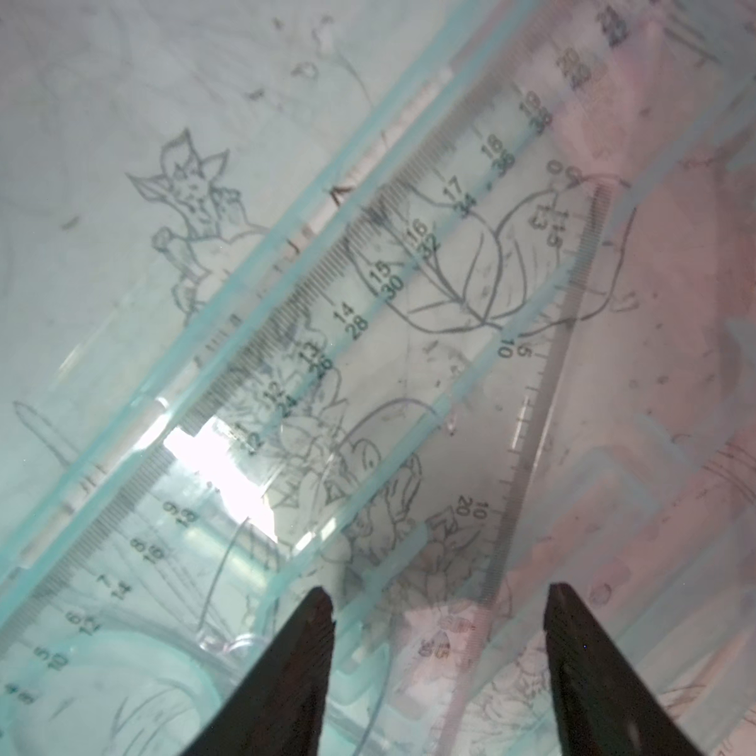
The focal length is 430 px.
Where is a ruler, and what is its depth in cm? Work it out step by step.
Position in the image: (298, 458)
Endpoints: (189, 326), (496, 591)
Apparent span = √((496 - 189)² + (591 - 326)²) = 406 px
Actual span ≈ 9.2 cm
Depth = focal length · actual span / apparent span = 430 · 9.2 / 406 = 9.7 cm
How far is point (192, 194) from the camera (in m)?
0.08
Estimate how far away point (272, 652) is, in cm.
7.5
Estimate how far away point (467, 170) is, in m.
0.09
